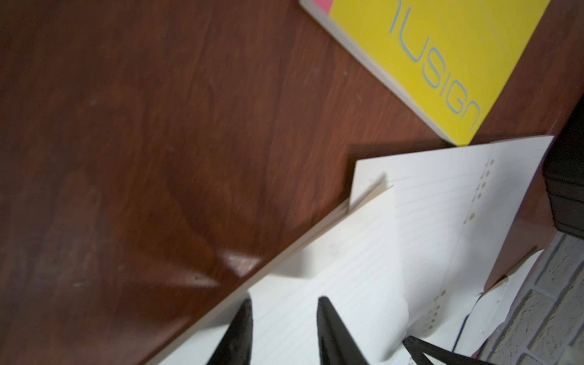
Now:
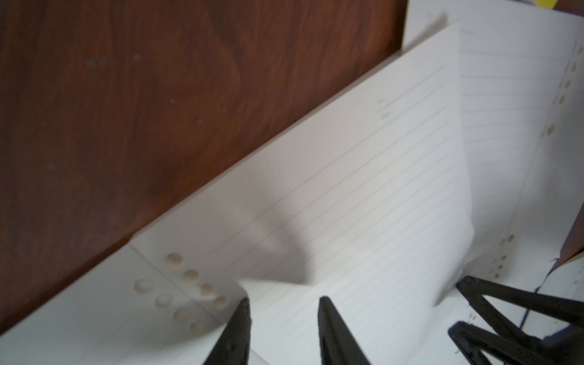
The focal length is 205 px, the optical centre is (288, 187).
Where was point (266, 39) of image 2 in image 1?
[237, 219]
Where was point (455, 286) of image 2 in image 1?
[402, 342]
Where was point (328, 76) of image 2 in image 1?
[290, 230]
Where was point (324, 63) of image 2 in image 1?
[286, 222]
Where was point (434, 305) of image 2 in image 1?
[384, 360]
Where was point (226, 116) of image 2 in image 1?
[201, 279]
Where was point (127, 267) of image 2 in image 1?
out of view
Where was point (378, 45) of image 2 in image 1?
[331, 200]
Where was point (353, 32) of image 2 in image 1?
[310, 196]
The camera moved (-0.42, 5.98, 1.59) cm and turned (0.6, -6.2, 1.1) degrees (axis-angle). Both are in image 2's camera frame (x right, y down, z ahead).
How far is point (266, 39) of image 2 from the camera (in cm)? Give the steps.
Same point in image 1: (237, 219)
Lens distortion: small, but non-square pixels can throw off triangulation
Depth ≈ 6.8 cm
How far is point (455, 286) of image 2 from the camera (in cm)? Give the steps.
Same point in image 1: (402, 342)
Lens distortion: small, but non-square pixels can throw off triangulation
Depth ≈ 16.1 cm
